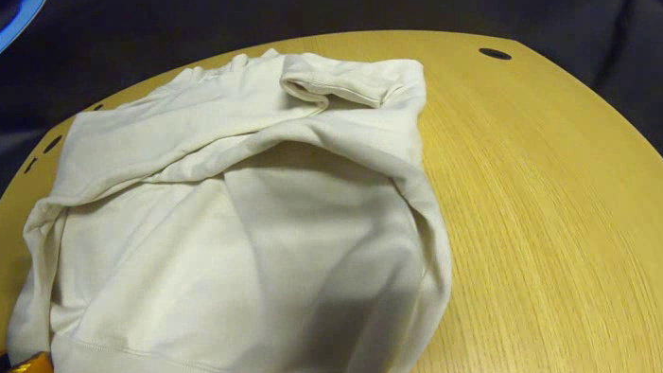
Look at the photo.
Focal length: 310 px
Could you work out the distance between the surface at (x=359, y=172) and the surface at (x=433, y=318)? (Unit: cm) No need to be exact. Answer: approximately 11 centimetres
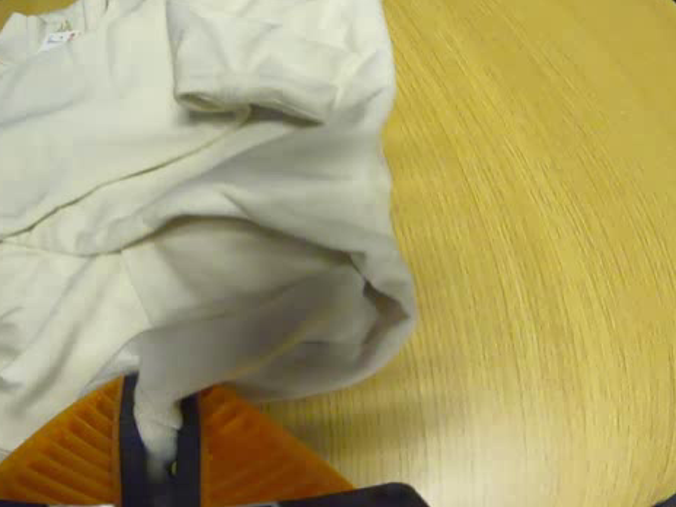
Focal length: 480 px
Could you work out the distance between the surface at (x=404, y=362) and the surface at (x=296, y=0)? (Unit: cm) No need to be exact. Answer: approximately 29 centimetres
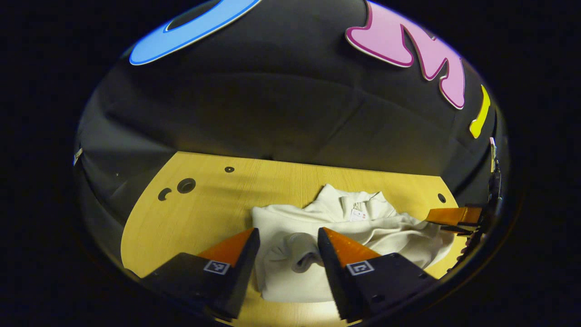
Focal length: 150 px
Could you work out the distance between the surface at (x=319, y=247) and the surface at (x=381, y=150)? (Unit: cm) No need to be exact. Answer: approximately 29 centimetres
